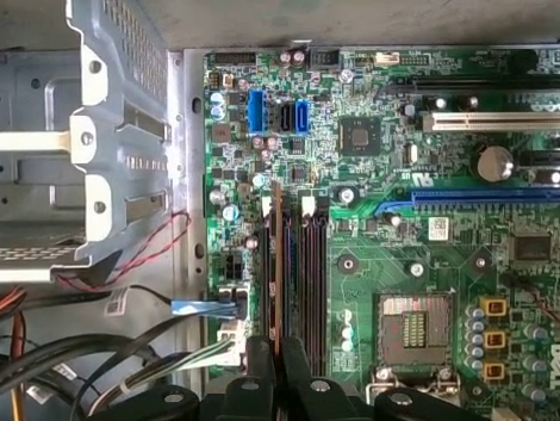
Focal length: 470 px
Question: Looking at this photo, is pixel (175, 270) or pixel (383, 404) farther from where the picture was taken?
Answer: Pixel (175, 270).

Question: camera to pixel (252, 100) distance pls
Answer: 0.257 m.

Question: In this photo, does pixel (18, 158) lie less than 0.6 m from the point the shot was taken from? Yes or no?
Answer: Yes.

